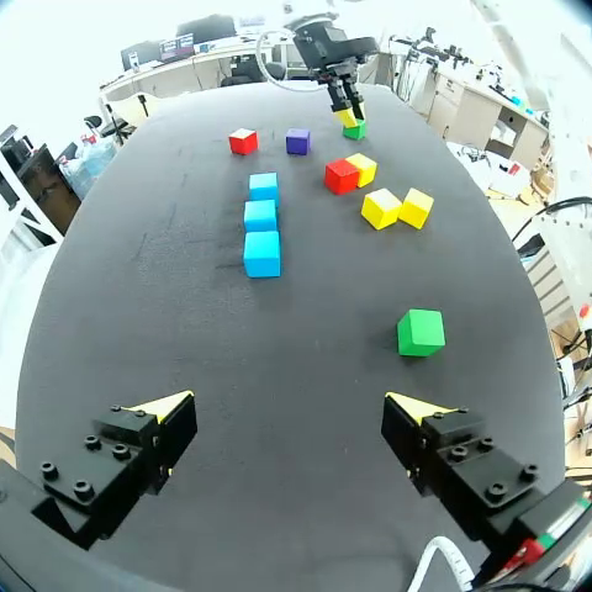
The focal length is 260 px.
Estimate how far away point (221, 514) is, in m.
0.148
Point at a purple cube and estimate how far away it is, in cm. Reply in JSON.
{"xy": [296, 136], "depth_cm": 31.5}
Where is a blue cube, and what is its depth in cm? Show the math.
Position in the image: (260, 246)
Edges: (262, 232), (262, 276)
Size in pixels = 276 - 232 = 44 px
Physical size ~ 4.0 cm
Depth = focal length * physical size / size in pixels = 260 * 4.0 / 44 = 23.6 cm
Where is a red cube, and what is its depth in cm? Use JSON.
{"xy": [341, 173], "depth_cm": 27.3}
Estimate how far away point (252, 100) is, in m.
0.471
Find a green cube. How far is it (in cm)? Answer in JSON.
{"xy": [419, 329], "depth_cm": 18.4}
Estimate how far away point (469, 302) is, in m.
0.225
